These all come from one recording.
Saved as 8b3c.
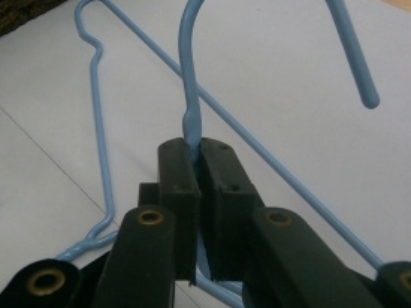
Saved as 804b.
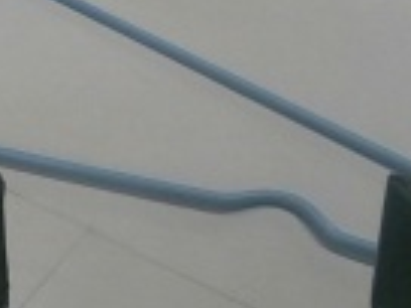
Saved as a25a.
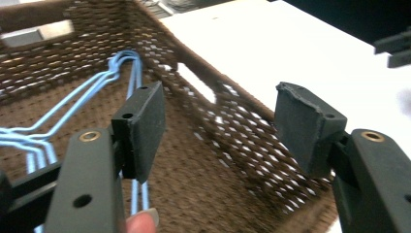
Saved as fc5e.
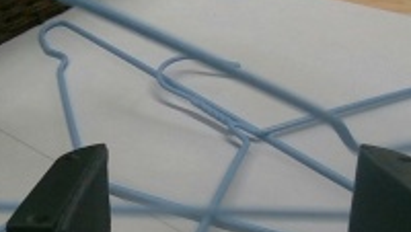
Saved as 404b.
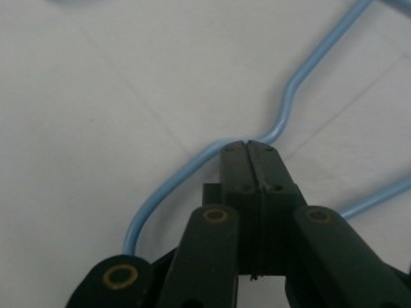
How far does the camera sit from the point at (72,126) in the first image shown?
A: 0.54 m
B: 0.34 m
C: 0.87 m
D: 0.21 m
D
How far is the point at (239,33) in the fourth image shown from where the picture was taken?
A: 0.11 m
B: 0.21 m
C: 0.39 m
C
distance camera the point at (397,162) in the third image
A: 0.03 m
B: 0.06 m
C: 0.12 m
B
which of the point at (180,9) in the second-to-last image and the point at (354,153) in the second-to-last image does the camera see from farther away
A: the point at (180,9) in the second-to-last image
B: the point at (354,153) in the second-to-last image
A
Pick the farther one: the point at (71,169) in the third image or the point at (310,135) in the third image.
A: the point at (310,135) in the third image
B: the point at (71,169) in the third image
A
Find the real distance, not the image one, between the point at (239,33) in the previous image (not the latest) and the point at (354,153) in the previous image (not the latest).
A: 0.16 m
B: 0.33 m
A
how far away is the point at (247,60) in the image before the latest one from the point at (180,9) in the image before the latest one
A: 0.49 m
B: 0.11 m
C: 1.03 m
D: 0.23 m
B
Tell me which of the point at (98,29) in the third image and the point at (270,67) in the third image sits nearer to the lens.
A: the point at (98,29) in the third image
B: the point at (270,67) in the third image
A
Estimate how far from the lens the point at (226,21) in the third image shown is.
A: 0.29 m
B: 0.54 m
B
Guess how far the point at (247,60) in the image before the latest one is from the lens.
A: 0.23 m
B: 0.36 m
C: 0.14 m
B
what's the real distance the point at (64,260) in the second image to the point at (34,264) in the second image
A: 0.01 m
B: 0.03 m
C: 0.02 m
A
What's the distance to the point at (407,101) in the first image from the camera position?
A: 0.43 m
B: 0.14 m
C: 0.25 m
C
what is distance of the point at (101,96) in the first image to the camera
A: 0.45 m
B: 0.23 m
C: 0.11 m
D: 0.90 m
B
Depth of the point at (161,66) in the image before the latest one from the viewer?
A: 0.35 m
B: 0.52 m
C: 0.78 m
A
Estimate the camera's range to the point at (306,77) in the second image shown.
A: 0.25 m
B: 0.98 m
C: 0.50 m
A
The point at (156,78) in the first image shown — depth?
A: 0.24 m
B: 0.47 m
A
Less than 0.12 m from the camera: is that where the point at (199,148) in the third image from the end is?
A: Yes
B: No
B
